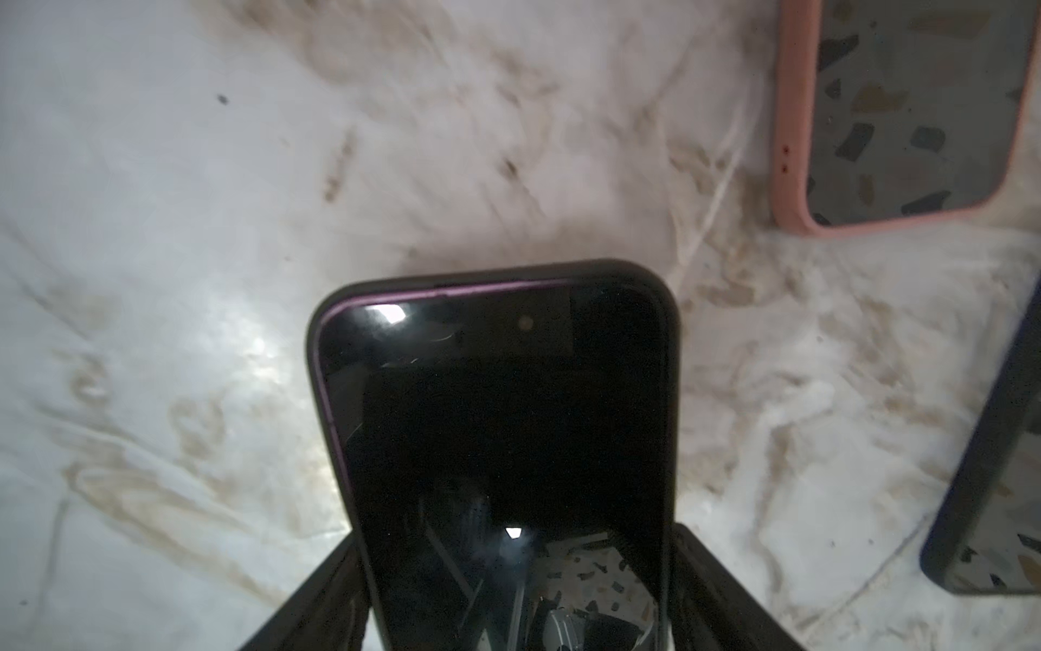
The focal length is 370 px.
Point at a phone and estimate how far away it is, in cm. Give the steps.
Pixel: (496, 387)
Opposite edges: (331, 455), (675, 455)
Apparent size = 675 - 331 = 344 px
Real size ~ 7.2 cm
Depth = focal length * real size / apparent size = 370 * 7.2 / 344 = 7.7 cm
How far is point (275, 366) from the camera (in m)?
0.097
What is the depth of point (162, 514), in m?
0.100
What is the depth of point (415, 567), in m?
0.084
